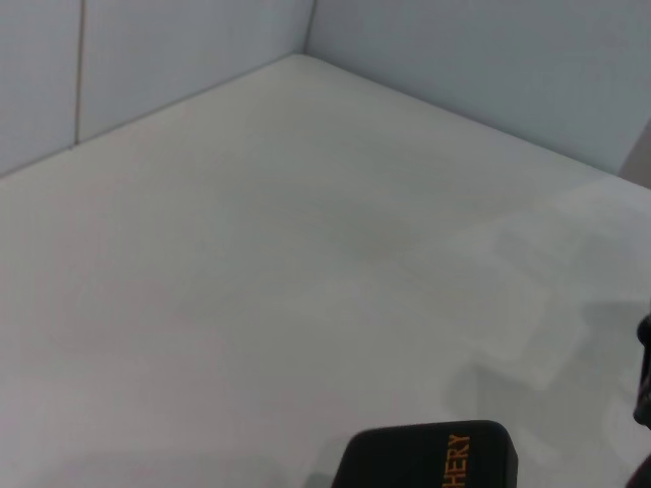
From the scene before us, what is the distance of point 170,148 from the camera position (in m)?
0.44

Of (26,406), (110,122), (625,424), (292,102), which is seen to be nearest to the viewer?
(26,406)

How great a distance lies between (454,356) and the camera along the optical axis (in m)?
0.34

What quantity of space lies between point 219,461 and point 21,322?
110mm

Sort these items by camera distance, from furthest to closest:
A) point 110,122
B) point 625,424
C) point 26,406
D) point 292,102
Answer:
point 292,102 → point 110,122 → point 625,424 → point 26,406

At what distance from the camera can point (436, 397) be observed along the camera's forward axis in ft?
1.03

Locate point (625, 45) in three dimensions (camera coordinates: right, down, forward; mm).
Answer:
(290, -192, 593)

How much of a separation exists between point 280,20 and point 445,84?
0.19m

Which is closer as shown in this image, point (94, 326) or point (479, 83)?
point (94, 326)

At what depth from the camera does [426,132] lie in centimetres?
60.1

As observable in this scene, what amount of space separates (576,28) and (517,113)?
3.79 inches

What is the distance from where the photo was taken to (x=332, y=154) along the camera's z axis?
0.50m

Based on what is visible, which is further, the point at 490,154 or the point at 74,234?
the point at 490,154

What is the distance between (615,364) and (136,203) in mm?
303

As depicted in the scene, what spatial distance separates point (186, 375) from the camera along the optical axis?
0.28 m

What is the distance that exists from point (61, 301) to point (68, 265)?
27mm

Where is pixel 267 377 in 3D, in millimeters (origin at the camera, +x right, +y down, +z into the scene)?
(-24, 62, 293)

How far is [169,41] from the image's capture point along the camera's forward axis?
0.47 m

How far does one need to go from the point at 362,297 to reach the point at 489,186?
224 millimetres

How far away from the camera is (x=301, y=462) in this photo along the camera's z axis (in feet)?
0.86

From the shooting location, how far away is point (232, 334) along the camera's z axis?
308mm

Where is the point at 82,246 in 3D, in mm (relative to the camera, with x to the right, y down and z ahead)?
(-126, 0, 333)

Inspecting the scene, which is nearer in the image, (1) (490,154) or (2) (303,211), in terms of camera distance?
(2) (303,211)
